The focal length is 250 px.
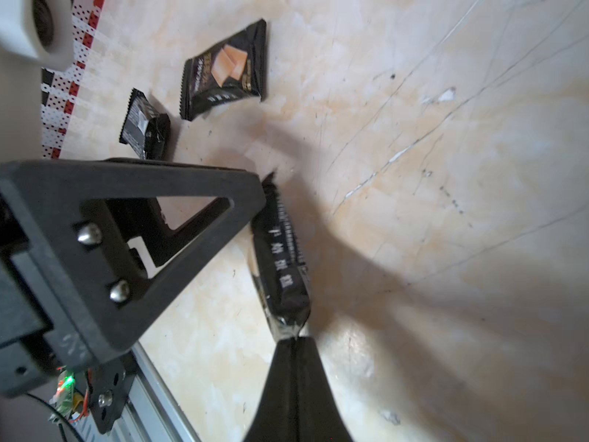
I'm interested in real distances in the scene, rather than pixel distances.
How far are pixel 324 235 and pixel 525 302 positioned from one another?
88 mm

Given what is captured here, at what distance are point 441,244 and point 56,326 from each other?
0.150m

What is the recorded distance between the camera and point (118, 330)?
8.8 cm

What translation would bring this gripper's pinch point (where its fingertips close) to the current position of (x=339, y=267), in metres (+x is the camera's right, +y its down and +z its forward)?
(0.025, -0.026, 0.040)

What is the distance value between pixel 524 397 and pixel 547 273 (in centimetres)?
4.4

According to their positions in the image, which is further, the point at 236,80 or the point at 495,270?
the point at 236,80

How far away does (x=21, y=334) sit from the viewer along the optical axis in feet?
0.256

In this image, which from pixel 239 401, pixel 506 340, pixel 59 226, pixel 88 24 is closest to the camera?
pixel 59 226

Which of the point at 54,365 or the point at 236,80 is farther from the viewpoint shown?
the point at 236,80

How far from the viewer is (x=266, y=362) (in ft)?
0.505

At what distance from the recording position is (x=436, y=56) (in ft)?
0.398

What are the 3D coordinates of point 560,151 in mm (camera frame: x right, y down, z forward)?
(103, -25, 96)

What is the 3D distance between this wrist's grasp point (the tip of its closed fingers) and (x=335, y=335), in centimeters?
4.4

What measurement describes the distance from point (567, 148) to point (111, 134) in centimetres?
39.5

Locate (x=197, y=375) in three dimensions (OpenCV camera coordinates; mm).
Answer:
(-72, 106, 184)

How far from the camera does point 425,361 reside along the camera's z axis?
0.112m

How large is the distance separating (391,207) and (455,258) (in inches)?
1.35

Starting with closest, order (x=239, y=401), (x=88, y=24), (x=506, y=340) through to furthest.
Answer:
(x=506, y=340) < (x=239, y=401) < (x=88, y=24)

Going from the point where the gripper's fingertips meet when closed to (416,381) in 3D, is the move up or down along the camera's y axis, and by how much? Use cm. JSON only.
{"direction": "down", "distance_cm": 1.8}

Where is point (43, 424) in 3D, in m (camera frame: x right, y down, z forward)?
(-0.307, 0.231, 0.302)

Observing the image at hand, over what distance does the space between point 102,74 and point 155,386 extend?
1.216ft

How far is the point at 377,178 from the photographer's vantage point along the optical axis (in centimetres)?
13.0

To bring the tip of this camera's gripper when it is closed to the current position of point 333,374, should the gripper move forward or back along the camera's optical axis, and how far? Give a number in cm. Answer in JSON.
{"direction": "forward", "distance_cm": 3.6}

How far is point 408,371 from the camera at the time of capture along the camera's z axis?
0.376 ft

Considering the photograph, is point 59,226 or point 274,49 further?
point 274,49

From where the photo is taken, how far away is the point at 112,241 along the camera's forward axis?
3.58 inches

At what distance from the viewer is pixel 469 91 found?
0.370ft
